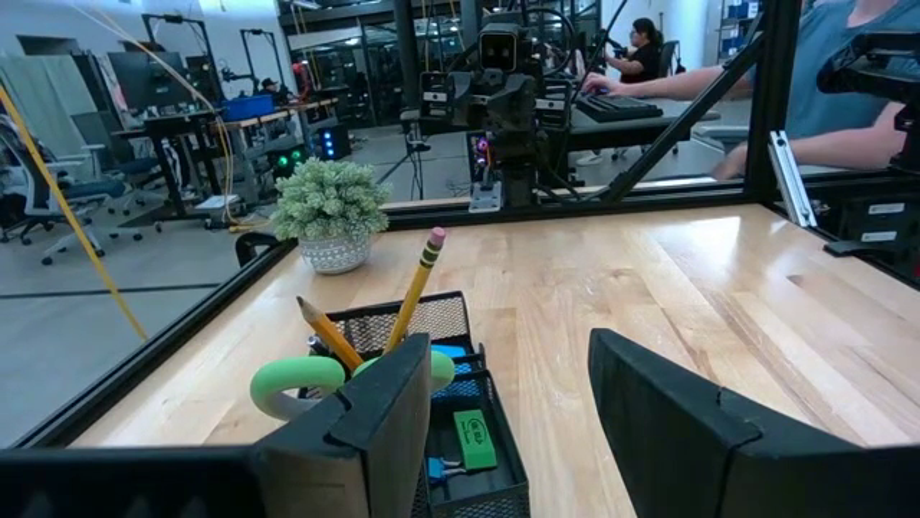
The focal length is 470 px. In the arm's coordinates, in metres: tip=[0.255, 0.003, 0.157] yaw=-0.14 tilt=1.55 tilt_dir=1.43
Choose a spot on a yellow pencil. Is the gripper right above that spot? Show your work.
Yellow pencil: pixel (436, 238)
Where the gripper would land: below the picture
Offset right in the picture ≈ -0.025 m
Offset up in the picture ≈ 0.117 m
Picture right, in the arm's axes = (cos(yaw), sin(yaw)) = (cos(-0.14), sin(-0.14)) = (0.990, -0.140)
Picture up, in the arm's axes = (-sin(yaw), cos(yaw)) = (0.140, 0.990)
Move = offset right × picture right + offset up × picture up = -0.025 × (0.990, -0.140) + 0.117 × (0.140, 0.990) = (-0.008, 0.119) m
New position = tip + move = (0.255, 0.003) + (-0.008, 0.119) = (0.247, 0.122) m
Length of the move = √((-0.008)² + 0.119²) = 0.119 m
Lined up (within 0.02 m)? 0.119 ≥ 0.02, so no
